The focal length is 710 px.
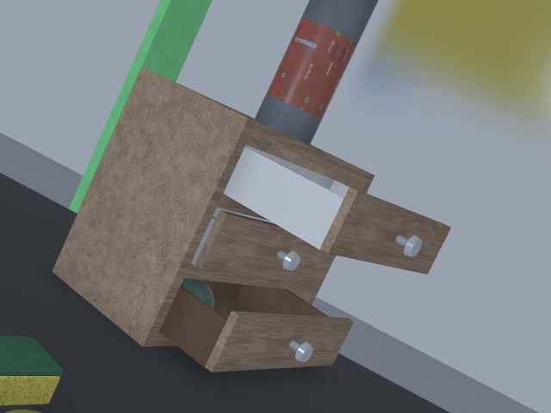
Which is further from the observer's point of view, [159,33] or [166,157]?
[159,33]

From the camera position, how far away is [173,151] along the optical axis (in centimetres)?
89.9

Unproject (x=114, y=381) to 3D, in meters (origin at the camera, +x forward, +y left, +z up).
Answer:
(0.752, 0.169, -0.185)

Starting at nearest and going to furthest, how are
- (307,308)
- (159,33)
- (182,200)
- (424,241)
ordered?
(182,200)
(424,241)
(307,308)
(159,33)

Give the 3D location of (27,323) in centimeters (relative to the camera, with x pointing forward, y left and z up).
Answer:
(79.2, 27.6, -12.9)

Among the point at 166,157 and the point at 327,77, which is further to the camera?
the point at 327,77

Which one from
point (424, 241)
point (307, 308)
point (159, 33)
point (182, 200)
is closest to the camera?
point (182, 200)

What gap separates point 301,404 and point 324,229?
0.271 meters

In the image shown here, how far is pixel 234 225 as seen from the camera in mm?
893

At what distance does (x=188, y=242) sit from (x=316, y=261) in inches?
11.14

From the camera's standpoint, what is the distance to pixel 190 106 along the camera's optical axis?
896 mm

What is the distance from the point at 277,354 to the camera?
37.35 inches

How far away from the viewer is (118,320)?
2.970 ft

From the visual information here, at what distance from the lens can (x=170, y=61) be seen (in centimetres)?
250.7

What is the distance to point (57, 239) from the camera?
1.140m

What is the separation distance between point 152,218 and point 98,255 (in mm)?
102

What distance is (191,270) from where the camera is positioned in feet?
2.906

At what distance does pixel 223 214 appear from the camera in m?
0.873

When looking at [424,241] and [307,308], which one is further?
[307,308]

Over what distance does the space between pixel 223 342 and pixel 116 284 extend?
0.171 m

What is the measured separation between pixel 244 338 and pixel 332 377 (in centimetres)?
28.5

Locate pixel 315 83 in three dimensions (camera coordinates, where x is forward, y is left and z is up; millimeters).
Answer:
(976, -55, 169)

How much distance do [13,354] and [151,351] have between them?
263 mm
